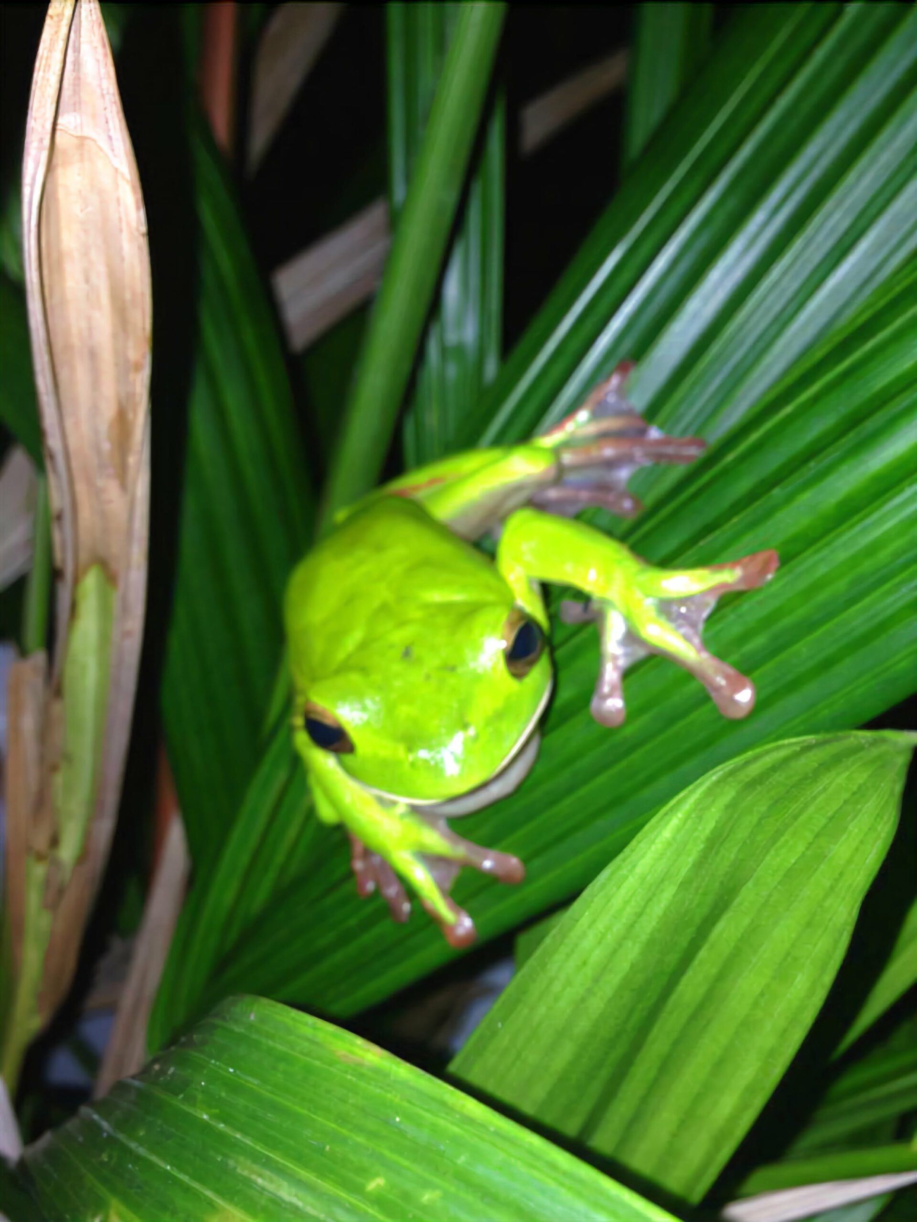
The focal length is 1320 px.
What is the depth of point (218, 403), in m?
0.162
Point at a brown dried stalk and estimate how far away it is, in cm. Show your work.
Position in the image: (370, 235)
Opposite edges: (280, 315), (625, 54)
Span in pixels = sqrt((625 - 280)^2 + (315 - 54)^2) = 433 px
Physical span: about 6.5 cm
Distance = focal length * physical span / span in pixels = 1320 * 6.5 / 433 = 19.8 cm
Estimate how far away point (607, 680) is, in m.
0.115
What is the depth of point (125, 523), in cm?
12.2
